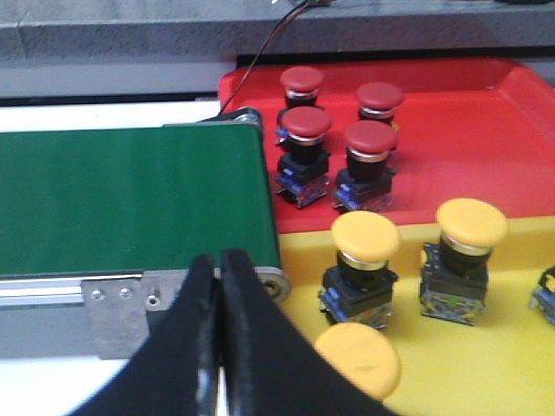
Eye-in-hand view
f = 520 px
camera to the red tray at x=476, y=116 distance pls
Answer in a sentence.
The range from the camera to the red tray at x=476, y=116 is 53.1 cm.
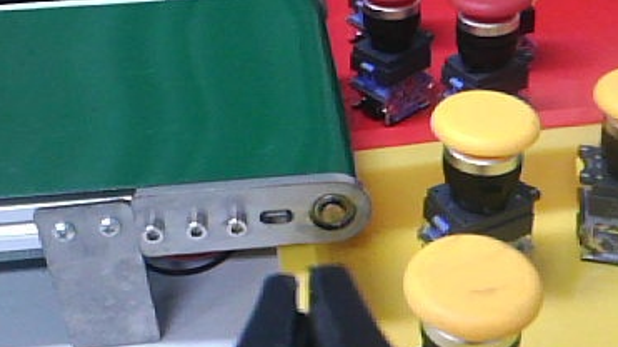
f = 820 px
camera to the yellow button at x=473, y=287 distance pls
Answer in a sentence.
The range from the camera to the yellow button at x=473, y=287 is 22.5 cm.
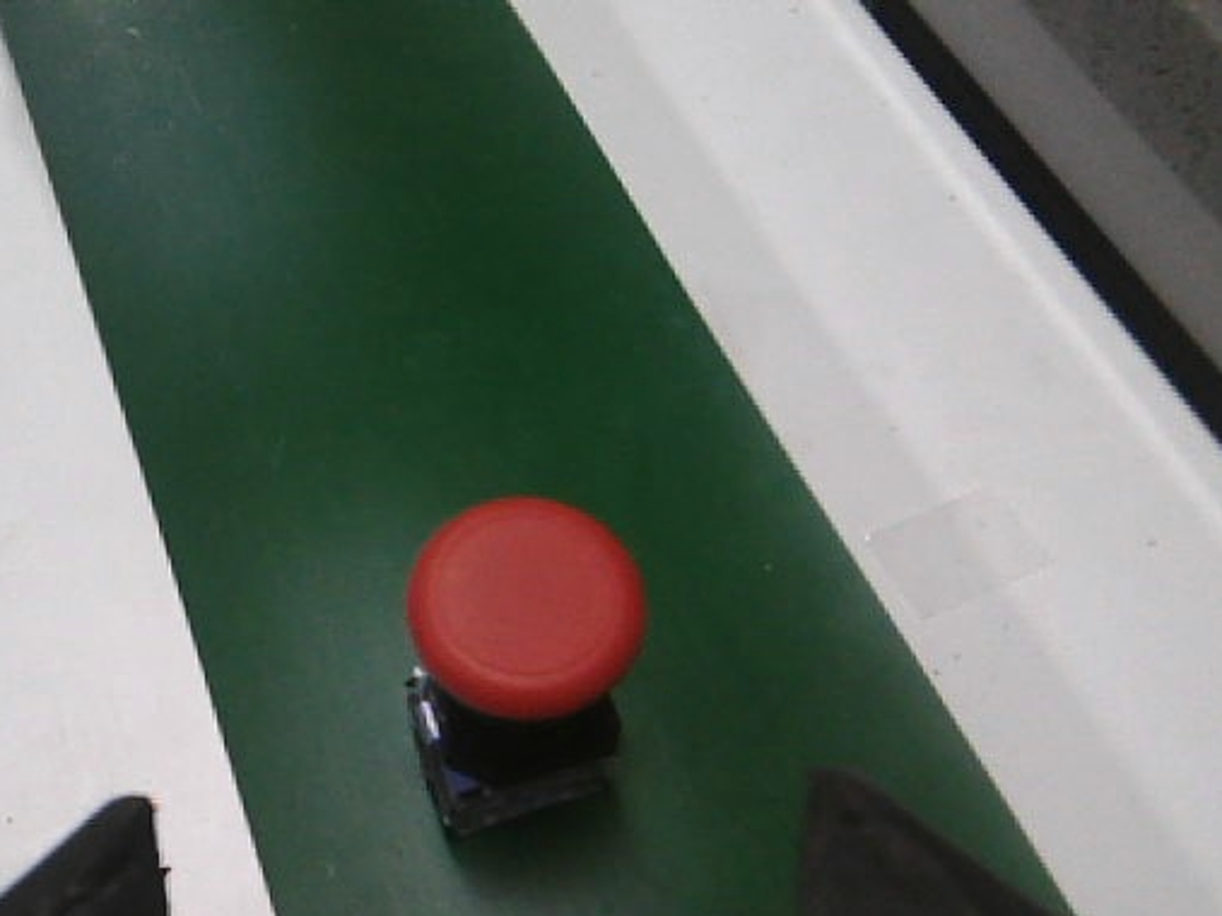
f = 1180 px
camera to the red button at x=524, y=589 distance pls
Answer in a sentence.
The range from the camera to the red button at x=524, y=589 is 18.6 cm.
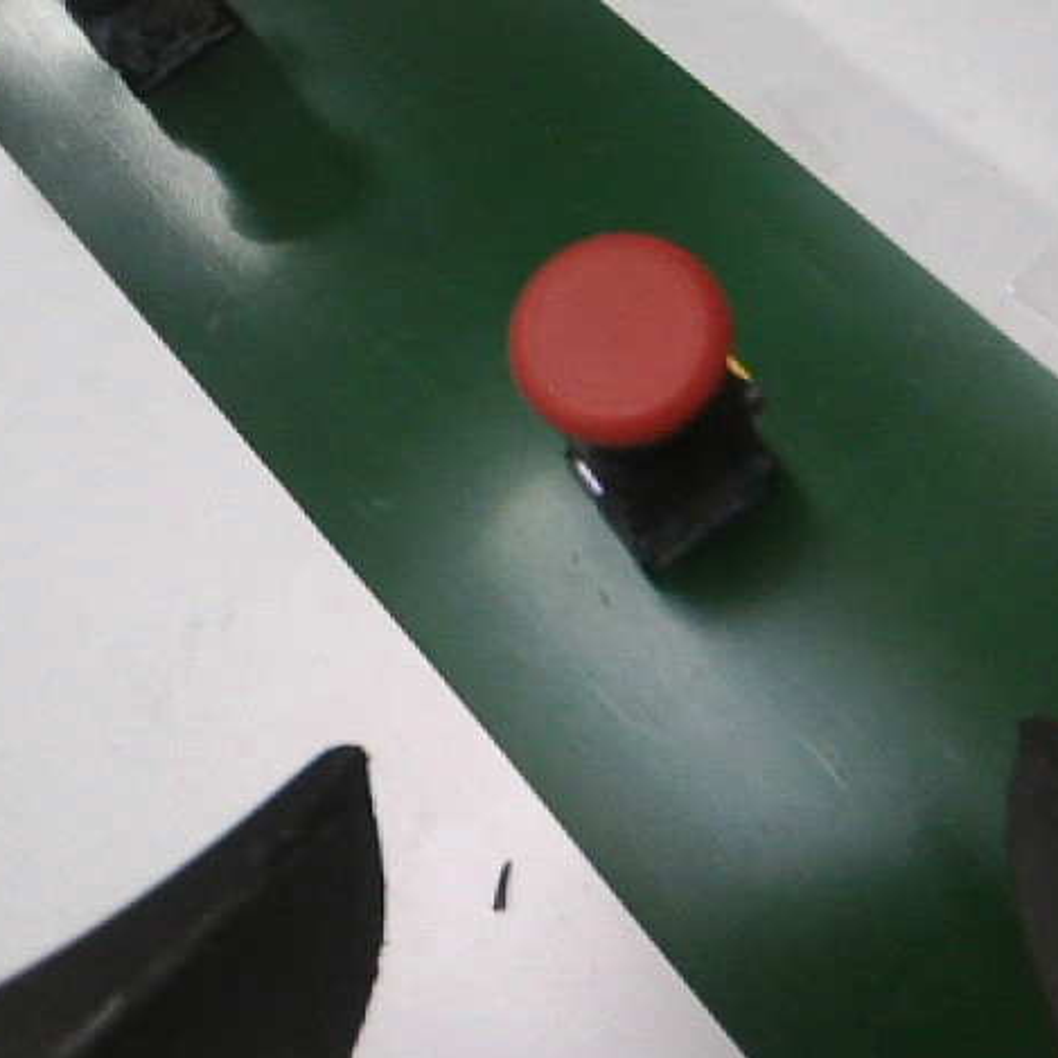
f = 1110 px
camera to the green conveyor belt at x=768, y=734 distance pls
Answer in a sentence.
The range from the camera to the green conveyor belt at x=768, y=734 is 23.2 cm.
